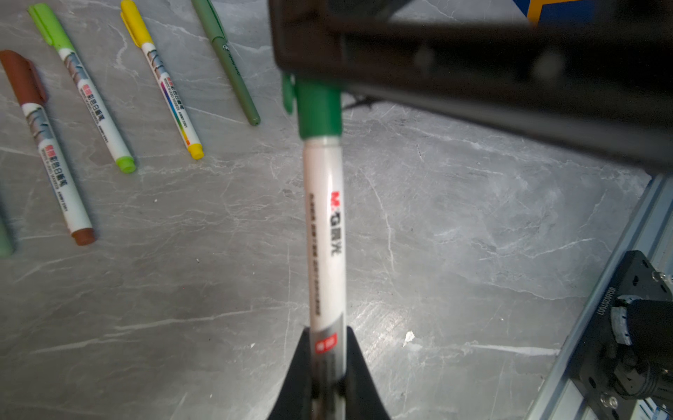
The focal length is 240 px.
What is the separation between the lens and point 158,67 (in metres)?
0.190

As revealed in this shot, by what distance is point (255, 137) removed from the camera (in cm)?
20.5

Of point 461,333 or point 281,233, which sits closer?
point 281,233

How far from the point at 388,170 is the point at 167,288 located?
0.666 ft

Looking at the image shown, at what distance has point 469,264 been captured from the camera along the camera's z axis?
0.232 meters

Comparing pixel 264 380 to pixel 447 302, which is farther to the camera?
pixel 447 302

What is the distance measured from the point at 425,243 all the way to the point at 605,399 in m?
0.220

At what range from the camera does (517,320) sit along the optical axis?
0.231 meters

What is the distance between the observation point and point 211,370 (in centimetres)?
15.7

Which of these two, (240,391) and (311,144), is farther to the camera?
(240,391)

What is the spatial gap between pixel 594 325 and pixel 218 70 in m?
0.451

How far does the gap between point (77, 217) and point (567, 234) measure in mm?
463

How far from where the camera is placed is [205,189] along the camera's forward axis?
184 mm

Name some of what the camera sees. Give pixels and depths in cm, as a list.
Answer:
- white-barrelled pen (324,218): 5.8 cm

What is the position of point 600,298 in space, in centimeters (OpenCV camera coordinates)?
(30.9, 9.9, 26.8)

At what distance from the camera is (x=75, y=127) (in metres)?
0.171

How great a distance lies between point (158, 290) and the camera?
160 millimetres

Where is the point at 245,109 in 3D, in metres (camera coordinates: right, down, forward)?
(-0.073, -0.079, 0.205)
